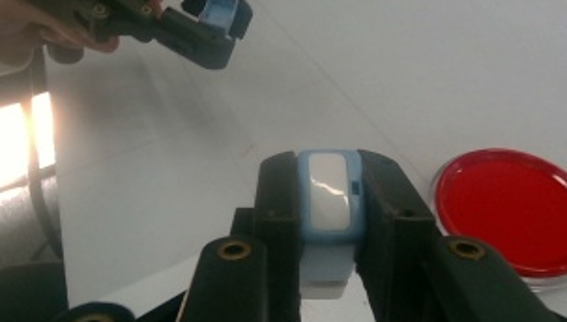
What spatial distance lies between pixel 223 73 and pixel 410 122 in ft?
0.49

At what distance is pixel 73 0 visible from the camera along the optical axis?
0.20 meters

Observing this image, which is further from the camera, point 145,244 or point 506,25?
point 506,25

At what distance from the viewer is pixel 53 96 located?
1.056 ft

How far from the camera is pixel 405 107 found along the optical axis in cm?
27.6

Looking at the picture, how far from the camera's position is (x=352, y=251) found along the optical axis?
8.7 centimetres

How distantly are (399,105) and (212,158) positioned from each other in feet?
0.43

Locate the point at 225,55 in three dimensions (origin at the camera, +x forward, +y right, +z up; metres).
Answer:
(0.222, -0.031, 0.057)

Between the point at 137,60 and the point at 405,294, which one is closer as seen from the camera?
the point at 405,294

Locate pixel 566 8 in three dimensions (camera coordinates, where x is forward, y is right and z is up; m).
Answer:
(0.341, 0.241, 0.130)

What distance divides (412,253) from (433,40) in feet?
0.97

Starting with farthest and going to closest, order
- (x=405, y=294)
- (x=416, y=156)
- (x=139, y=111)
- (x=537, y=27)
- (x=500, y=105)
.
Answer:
(x=537, y=27) > (x=139, y=111) > (x=500, y=105) > (x=416, y=156) > (x=405, y=294)

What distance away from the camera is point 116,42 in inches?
8.84

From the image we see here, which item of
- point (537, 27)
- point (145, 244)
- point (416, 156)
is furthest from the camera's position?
point (537, 27)

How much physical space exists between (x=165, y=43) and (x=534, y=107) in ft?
0.77

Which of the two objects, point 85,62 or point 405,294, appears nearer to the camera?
point 405,294

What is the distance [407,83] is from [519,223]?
0.13 m

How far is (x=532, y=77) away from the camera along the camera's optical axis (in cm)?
28.4

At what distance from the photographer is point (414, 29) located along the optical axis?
1.112 ft

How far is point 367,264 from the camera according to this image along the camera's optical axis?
0.277 feet

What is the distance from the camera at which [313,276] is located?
0.10 metres

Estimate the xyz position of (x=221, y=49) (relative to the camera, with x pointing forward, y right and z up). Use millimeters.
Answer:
(218, -33, 59)
